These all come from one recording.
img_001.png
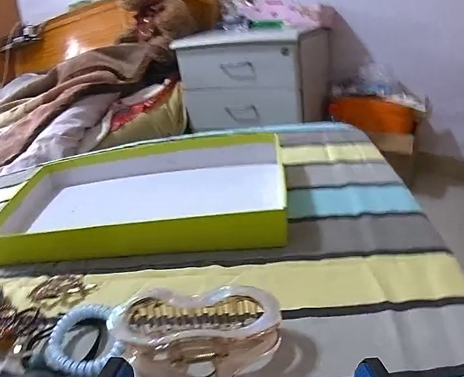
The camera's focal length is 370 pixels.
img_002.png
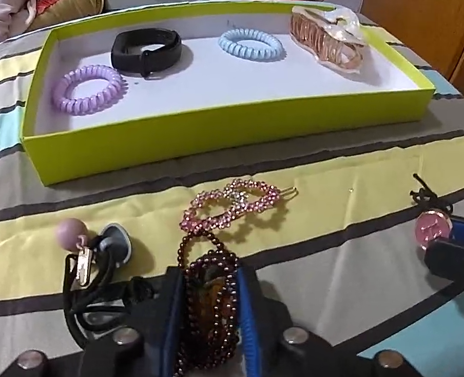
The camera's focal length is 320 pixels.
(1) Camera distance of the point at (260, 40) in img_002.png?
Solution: 27 centimetres
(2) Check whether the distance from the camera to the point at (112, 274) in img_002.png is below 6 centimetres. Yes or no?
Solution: No
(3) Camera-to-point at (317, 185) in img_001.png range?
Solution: 35 centimetres
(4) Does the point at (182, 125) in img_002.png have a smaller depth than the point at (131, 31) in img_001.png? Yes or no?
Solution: Yes
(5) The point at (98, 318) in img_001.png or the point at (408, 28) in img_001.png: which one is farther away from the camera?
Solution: The point at (408, 28) in img_001.png
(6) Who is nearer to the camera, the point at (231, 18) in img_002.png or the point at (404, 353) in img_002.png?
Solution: The point at (404, 353) in img_002.png
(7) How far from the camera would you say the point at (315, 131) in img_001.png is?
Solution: 48 centimetres
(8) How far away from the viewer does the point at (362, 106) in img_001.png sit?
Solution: 120 centimetres
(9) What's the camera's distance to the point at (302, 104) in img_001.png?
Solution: 108 centimetres
